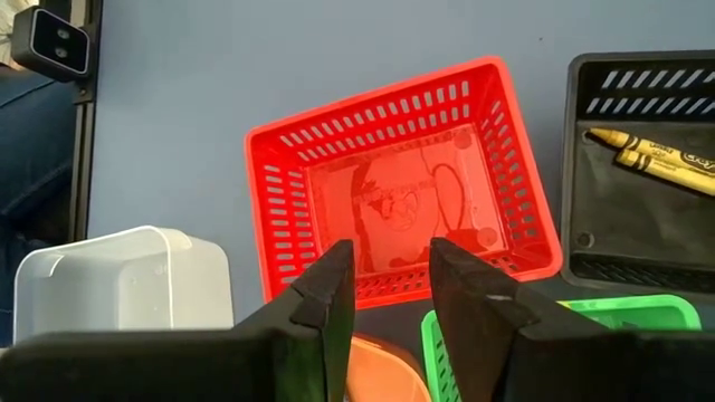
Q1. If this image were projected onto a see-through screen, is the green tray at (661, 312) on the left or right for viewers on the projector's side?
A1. right

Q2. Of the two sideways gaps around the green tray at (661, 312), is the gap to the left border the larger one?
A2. yes

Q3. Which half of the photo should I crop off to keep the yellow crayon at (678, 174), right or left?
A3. left

